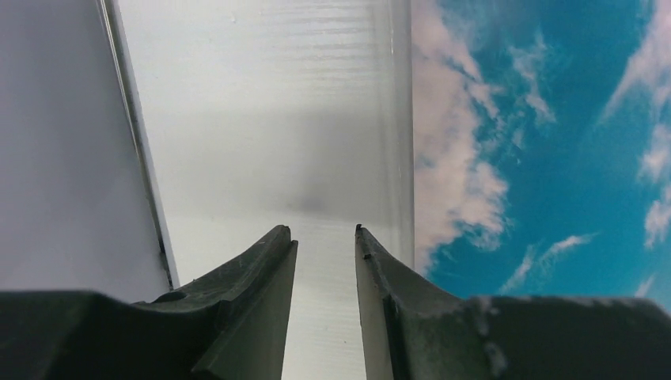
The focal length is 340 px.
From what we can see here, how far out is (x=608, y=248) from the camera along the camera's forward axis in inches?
5.93

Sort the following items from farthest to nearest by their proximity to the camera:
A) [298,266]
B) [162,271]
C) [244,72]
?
[162,271]
[298,266]
[244,72]

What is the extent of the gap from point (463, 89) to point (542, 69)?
28mm

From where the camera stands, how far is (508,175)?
145 mm

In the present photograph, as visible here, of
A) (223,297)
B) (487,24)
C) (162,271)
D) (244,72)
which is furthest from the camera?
(162,271)

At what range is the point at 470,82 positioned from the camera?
13.3cm

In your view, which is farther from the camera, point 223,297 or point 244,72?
point 244,72

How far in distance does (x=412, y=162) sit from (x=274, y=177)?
0.066 metres

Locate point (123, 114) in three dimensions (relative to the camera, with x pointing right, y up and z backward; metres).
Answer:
(-0.106, 0.040, -0.170)

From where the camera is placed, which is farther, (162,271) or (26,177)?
(162,271)

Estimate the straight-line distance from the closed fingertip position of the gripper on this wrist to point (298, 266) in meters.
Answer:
0.047

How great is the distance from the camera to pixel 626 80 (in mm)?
123

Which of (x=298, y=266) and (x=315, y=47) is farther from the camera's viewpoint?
(x=298, y=266)

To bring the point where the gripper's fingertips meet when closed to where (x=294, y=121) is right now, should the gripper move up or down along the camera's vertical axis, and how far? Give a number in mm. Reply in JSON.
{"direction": "up", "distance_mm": 50}

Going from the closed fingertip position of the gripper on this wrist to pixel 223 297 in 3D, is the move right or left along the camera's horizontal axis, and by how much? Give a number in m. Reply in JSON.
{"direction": "left", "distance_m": 0.018}

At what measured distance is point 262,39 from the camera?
0.143 meters

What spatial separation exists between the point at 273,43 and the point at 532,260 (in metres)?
0.152

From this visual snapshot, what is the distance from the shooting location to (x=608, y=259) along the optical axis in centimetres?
15.3

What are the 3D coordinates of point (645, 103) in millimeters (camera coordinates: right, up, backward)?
(115, 34, -125)

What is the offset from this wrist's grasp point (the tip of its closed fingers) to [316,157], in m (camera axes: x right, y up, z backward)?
(-0.003, 0.034, -0.011)

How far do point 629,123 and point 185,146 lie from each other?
19.1 cm

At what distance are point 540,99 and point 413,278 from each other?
0.093 m

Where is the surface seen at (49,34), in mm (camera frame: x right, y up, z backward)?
(-128, 72, -152)

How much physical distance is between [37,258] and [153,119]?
0.085 meters

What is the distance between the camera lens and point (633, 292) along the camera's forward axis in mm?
158

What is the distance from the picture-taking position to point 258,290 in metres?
0.087

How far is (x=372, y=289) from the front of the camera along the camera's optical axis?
0.081 meters
